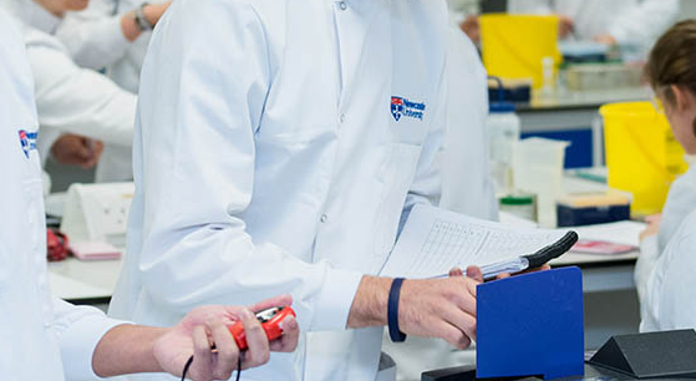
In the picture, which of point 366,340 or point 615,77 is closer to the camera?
point 366,340

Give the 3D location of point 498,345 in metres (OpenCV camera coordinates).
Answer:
(0.19, 0.19, 2.05)

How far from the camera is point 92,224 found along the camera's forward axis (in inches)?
149

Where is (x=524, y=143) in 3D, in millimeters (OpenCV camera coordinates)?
(443, -117, 4100)

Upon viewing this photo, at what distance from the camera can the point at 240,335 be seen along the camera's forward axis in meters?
1.78

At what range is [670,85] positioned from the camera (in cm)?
353

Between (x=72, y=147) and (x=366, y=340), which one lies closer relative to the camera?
(x=366, y=340)

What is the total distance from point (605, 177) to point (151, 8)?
1326mm

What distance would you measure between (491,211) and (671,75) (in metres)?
0.75

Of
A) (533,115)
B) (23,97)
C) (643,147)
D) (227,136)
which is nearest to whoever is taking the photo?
(23,97)

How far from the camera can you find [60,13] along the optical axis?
172 inches

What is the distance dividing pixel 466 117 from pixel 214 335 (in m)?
1.17

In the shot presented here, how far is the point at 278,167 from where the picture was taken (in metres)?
2.20

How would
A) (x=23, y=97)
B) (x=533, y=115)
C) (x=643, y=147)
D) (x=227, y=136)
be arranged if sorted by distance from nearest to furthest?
(x=23, y=97) → (x=227, y=136) → (x=643, y=147) → (x=533, y=115)

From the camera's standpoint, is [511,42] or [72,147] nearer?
[72,147]

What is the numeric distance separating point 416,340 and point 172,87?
111 cm

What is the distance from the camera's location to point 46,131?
427cm

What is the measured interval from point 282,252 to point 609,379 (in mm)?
453

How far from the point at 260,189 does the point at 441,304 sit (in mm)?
318

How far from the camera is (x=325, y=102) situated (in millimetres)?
2224

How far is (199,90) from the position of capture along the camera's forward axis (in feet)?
6.92

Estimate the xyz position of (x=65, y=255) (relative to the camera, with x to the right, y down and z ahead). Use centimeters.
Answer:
(-63, 14, 371)

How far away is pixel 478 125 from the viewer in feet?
9.46
